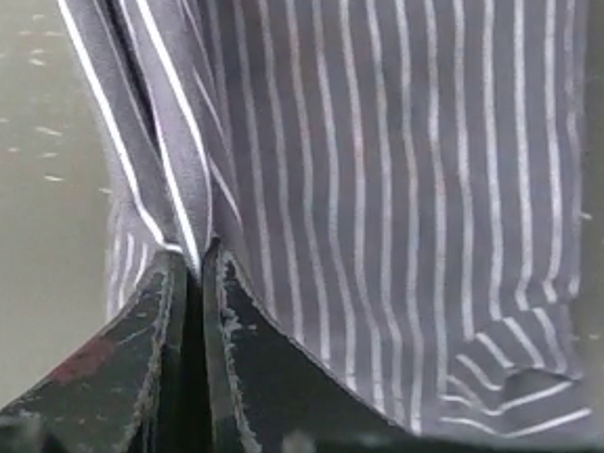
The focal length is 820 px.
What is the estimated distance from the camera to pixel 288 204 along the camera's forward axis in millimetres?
205

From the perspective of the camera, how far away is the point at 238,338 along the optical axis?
0.10m

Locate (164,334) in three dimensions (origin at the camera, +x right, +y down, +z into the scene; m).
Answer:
(-0.017, 0.013, 0.102)

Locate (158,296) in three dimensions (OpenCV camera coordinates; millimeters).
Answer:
(-21, 10, 117)

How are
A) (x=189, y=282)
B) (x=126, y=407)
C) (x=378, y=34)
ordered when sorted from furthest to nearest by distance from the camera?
(x=378, y=34) > (x=189, y=282) > (x=126, y=407)

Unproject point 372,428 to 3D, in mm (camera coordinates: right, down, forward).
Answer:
(6, 19, 79)

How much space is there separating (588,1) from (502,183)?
4.6 cm

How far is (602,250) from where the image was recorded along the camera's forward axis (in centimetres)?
20.9

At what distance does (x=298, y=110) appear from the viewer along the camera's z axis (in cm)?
19.9

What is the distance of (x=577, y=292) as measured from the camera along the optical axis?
213mm

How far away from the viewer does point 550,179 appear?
0.20m

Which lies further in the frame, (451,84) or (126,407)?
(451,84)

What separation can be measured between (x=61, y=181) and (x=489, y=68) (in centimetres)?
11.3

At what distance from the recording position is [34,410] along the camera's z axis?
0.257ft

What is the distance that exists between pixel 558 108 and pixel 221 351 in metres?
0.13

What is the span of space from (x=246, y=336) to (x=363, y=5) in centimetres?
11.1

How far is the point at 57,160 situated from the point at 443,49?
103 millimetres

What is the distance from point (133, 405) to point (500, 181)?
0.459ft

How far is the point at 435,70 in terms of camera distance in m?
0.20

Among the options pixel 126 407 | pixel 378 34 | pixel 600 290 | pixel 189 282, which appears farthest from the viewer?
pixel 600 290

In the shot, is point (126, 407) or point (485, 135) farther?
point (485, 135)

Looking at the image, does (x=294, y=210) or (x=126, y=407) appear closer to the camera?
(x=126, y=407)

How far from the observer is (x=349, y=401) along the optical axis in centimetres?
8.6
